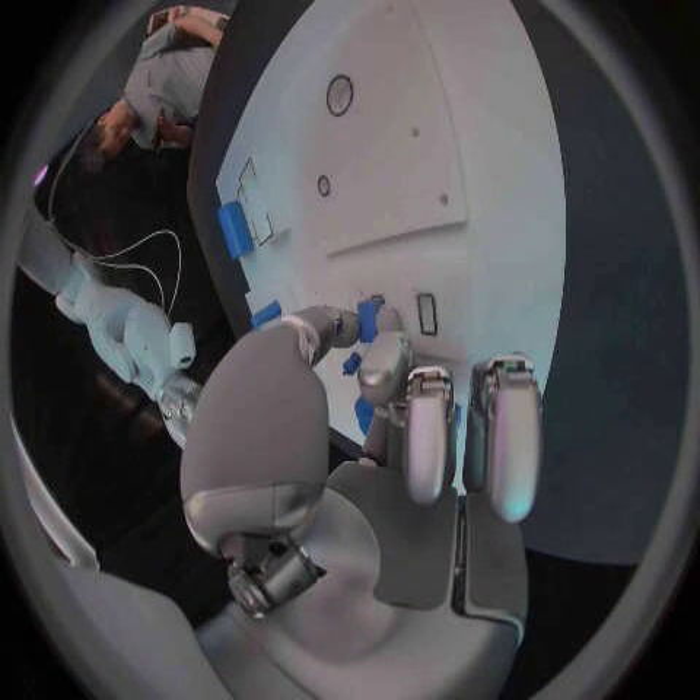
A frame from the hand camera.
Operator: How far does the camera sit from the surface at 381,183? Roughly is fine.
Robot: Around 10 cm.
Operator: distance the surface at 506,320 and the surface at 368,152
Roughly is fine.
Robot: Around 11 cm.
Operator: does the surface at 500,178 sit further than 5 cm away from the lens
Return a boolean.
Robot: True
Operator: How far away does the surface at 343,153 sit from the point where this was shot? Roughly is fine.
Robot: Around 10 cm.
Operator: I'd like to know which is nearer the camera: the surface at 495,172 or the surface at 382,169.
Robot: The surface at 495,172.
